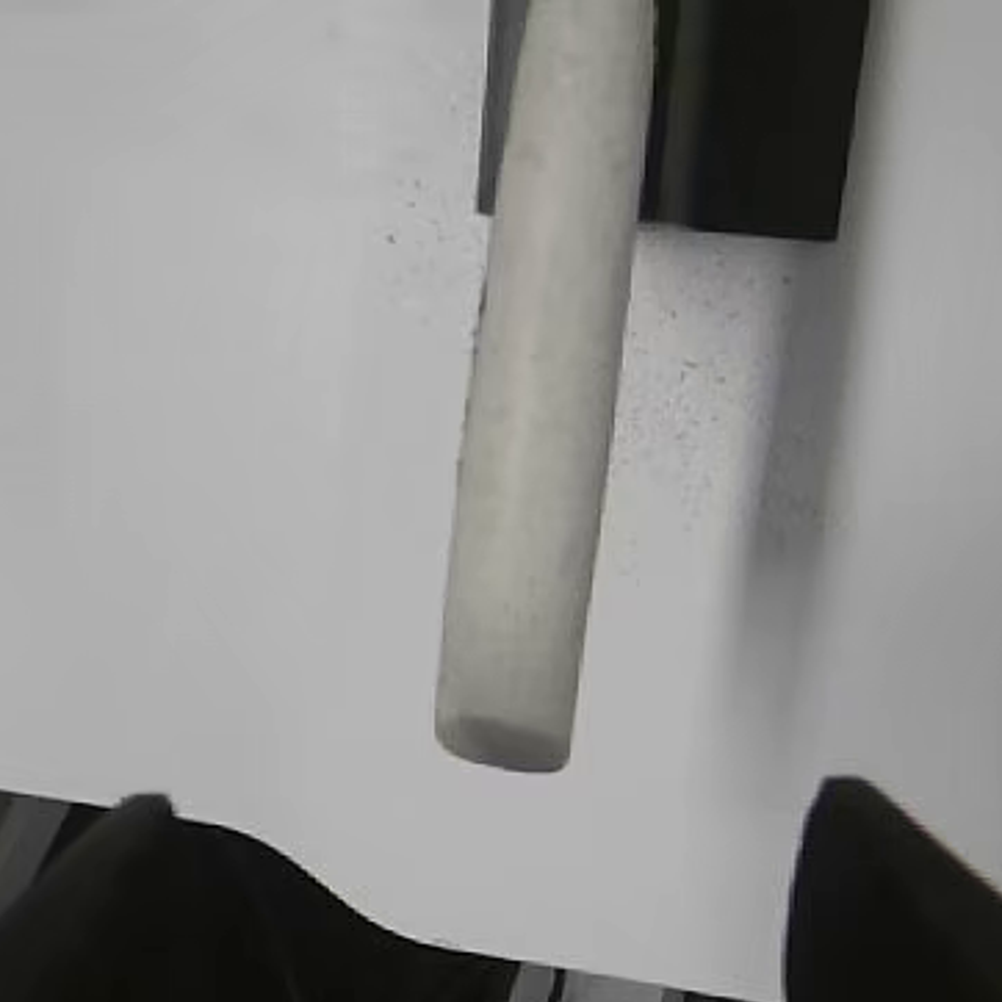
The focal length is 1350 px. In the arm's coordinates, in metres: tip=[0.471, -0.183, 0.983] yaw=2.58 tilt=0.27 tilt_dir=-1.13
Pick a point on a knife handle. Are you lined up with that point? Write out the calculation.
Knife handle: pixel (532, 388)
Going straight down, the gripper lands at: (584, 698)
Offset right in the image ≈ -0.007 m
Offset up in the image ≈ 0.039 m
Image right, in the arm's axes = (cos(yaw), sin(yaw)) = (cos(2.58), sin(2.58)) = (-0.846, 0.533)
Image up, in the arm's axes = (-sin(yaw), cos(yaw)) = (-0.533, -0.846)
Move = offset right × image right + offset up × image up = -0.007 × (-0.846, 0.533) + 0.039 × (-0.533, -0.846) = (-0.015, -0.037) m
Target = tip + move = (0.471, -0.183) + (-0.015, -0.037) = (0.456, -0.220) m
Length of the move = √((-0.015)² + (-0.037)²) = 0.040 m
Lined up (within 0.02 m)? 0.040 ≥ 0.02, so no
